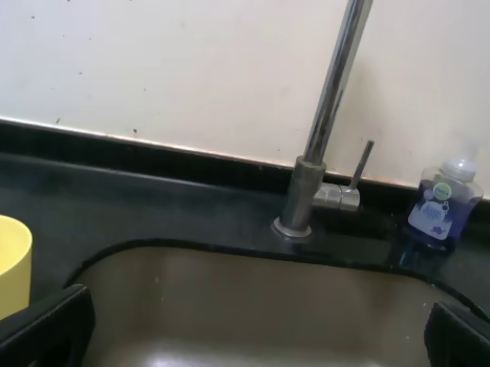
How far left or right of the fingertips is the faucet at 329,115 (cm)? 6.9cm right
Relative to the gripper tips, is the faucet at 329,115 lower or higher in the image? higher
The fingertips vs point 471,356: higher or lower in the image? higher
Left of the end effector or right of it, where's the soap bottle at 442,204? right
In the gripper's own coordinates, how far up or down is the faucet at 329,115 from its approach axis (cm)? 2.8cm down
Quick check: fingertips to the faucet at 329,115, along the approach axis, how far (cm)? 28.8cm
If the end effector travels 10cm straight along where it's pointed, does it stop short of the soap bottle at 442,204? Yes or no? yes
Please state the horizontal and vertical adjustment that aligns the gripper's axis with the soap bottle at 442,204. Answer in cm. 22.5cm right / 14.6cm down
